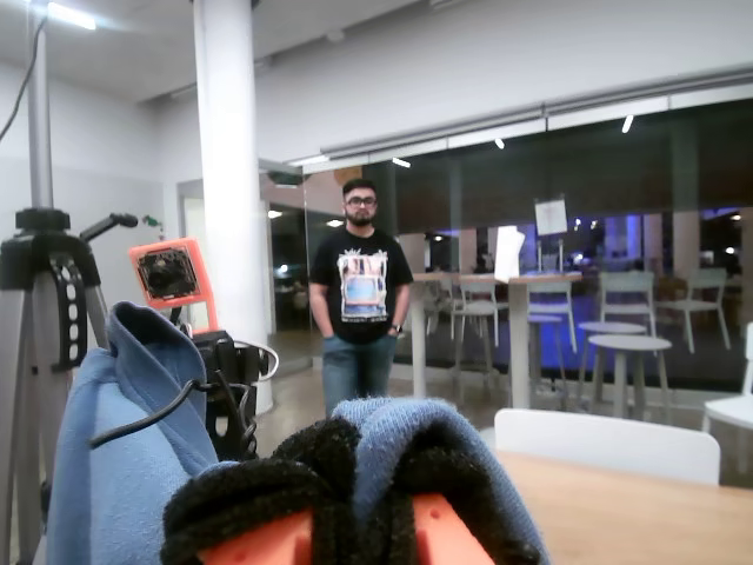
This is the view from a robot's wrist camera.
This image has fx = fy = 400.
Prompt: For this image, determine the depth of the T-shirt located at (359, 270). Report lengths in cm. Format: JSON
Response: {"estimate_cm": 171.4}

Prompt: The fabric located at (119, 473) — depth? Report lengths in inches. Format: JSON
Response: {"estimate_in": 7.0}

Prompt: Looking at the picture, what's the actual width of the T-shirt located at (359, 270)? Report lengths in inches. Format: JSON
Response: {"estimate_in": 15.6}

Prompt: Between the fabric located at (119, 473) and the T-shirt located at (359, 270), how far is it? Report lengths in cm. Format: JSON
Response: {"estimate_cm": 155.1}

